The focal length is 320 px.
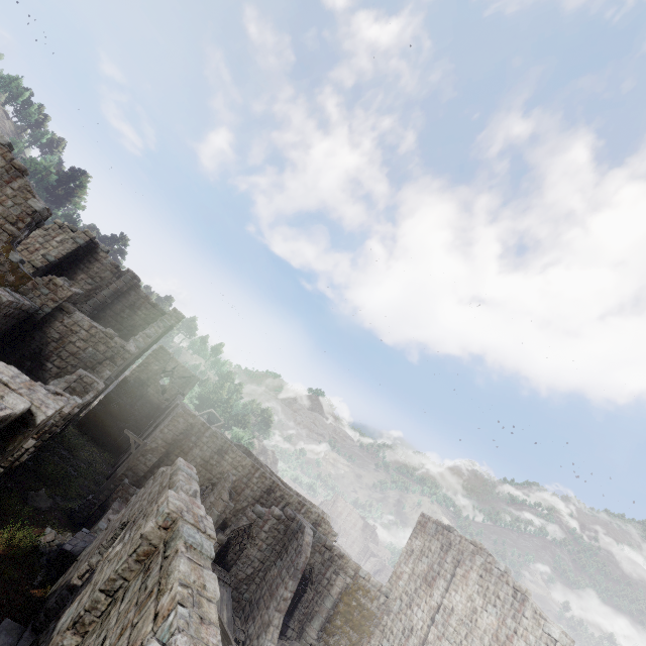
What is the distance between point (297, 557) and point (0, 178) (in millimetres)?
27185

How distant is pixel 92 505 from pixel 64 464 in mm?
5935

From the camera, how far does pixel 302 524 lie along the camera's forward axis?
21000mm

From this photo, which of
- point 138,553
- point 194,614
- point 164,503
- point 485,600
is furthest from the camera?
point 485,600

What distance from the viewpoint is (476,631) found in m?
18.6

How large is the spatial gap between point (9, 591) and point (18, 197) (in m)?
18.8

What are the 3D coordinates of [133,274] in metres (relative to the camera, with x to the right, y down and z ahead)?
(-16.42, -4.25, 28.02)

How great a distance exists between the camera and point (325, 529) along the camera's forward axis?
2628 cm

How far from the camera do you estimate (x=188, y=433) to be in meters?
23.2

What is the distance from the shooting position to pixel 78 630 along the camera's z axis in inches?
228

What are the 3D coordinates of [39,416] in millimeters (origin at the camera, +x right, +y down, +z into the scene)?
(-4985, 1644, 5688)

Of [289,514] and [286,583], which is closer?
[286,583]

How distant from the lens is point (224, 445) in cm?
2408

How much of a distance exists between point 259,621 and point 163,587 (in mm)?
17770

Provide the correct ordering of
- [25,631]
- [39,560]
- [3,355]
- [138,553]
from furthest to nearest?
[3,355]
[39,560]
[25,631]
[138,553]

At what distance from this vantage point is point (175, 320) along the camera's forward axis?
2942cm

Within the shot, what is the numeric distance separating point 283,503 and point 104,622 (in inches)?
838

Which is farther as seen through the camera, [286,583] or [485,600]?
[485,600]

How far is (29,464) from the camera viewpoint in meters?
18.4

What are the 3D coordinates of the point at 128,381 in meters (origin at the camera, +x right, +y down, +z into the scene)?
(-20.32, 6.07, 33.78)

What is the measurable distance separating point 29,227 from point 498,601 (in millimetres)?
34663

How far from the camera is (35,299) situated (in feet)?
58.2
